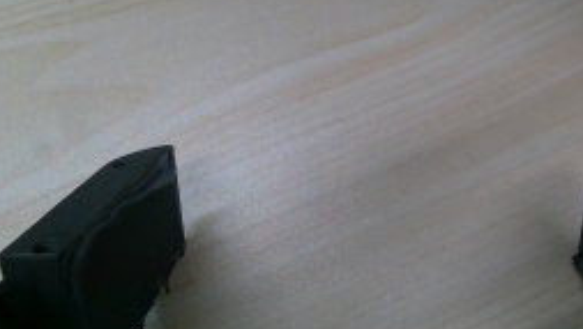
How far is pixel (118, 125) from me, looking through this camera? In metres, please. 0.120 metres or so.
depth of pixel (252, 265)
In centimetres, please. 10.2 centimetres.
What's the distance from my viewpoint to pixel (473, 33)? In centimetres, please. Looks like 12.4 centimetres.
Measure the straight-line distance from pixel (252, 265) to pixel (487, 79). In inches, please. It's about 2.8 inches.
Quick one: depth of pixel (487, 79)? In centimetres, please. Its depth is about 11.7 centimetres.
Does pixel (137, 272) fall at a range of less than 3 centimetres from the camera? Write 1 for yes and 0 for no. 0
